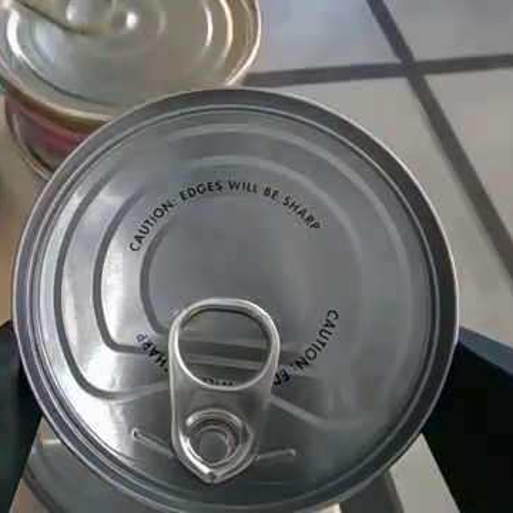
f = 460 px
jaw alignment to the tin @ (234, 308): 0.2 cm to the left; 1.3 cm up
